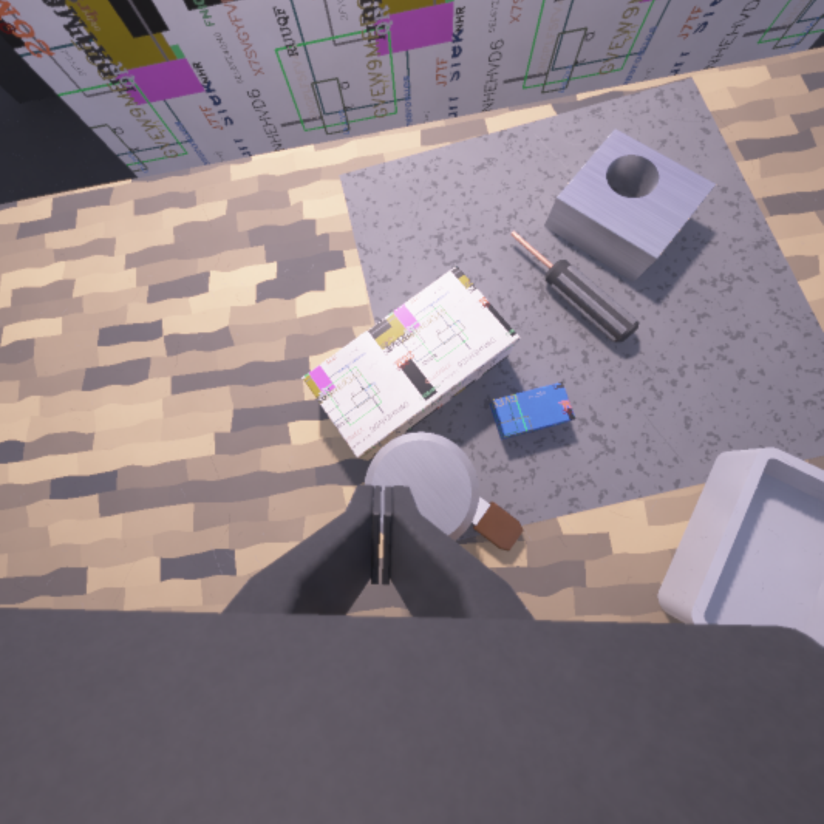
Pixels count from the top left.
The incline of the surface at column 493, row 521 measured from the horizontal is 1 degree.
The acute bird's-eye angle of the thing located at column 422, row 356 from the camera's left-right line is 37 degrees.
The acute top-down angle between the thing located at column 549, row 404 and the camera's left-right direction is 15 degrees.
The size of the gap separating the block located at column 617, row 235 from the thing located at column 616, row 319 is 25 mm.
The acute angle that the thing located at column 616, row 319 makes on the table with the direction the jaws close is 47 degrees.
